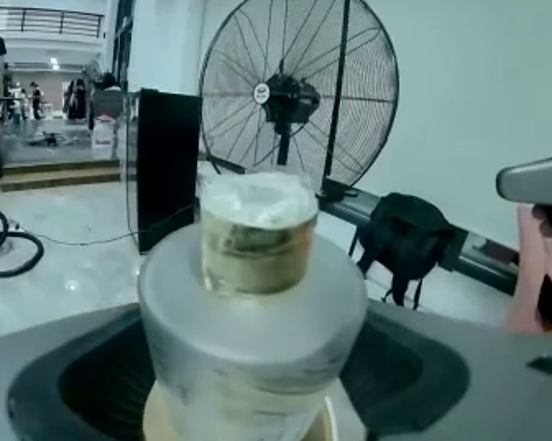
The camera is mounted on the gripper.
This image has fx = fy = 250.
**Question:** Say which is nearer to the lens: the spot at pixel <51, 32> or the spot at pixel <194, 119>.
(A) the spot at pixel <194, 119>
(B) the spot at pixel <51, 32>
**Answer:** A

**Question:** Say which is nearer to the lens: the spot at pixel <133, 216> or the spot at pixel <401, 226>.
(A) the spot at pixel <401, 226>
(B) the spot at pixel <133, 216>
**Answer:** A

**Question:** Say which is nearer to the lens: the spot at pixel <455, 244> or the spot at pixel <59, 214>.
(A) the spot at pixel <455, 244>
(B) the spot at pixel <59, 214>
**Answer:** A

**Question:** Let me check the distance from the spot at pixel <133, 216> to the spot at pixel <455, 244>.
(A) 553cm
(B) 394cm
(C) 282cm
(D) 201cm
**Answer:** D

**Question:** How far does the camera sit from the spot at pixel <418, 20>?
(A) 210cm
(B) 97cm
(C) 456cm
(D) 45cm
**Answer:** B

